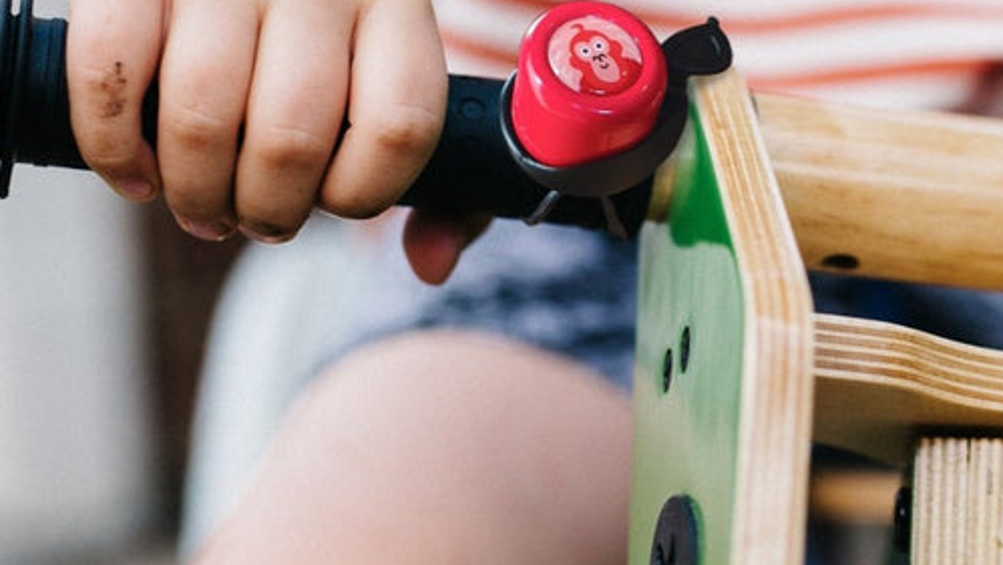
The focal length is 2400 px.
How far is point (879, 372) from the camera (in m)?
0.379
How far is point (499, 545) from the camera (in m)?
0.534
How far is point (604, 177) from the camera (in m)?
0.413
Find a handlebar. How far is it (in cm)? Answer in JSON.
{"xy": [813, 153], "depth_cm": 44.6}
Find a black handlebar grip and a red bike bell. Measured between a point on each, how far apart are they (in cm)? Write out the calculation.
Black handlebar grip: pixel (35, 125), depth ≈ 40.5 cm
Red bike bell: pixel (585, 83), depth ≈ 40.5 cm
Gap across the image ≈ 9.3 cm
Depth gap = 40.5 - 40.5 = 0.0 cm
Straight-line distance = √(gap across the image² + depth gap²) = √(9.3² + 0.0²) = 9.3 cm
